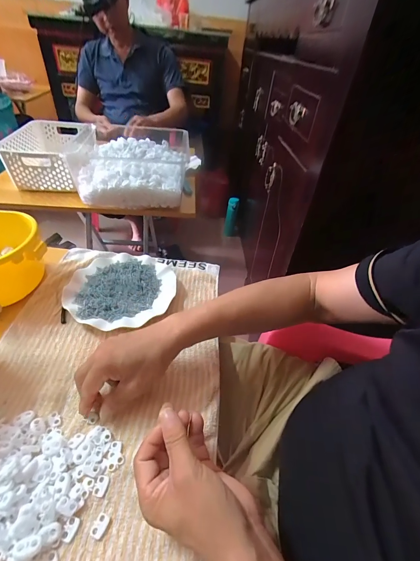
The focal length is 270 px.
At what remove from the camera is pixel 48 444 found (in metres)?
0.305

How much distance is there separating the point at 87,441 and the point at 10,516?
83 millimetres

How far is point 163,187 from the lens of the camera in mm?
746

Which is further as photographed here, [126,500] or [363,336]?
[363,336]

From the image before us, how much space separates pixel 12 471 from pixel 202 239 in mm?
1317

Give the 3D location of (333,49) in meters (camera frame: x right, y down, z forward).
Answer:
(0.263, -0.490, 0.580)

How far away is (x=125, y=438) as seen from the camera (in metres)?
0.326

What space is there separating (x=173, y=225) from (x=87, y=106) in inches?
26.84

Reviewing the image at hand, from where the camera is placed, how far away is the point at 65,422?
1.096ft

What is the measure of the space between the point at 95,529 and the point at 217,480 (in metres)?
0.138

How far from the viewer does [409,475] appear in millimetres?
228

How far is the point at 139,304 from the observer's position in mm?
480

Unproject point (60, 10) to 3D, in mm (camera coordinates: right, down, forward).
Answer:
(-937, -1685, 1706)

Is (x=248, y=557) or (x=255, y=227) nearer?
(x=248, y=557)

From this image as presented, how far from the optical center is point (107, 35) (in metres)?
1.170

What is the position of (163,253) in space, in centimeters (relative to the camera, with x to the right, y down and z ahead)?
(-25.1, -14.7, 147.3)

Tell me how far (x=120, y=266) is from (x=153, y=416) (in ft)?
0.956

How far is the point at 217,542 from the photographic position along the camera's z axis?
0.682ft

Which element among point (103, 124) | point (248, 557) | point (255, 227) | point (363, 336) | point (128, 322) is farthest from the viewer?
point (255, 227)

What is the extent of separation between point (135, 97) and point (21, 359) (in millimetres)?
1551

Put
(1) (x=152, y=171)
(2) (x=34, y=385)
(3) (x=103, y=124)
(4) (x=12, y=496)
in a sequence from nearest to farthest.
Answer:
1. (4) (x=12, y=496)
2. (2) (x=34, y=385)
3. (1) (x=152, y=171)
4. (3) (x=103, y=124)

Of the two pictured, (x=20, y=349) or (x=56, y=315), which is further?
(x=56, y=315)

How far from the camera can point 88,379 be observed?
1.021 ft
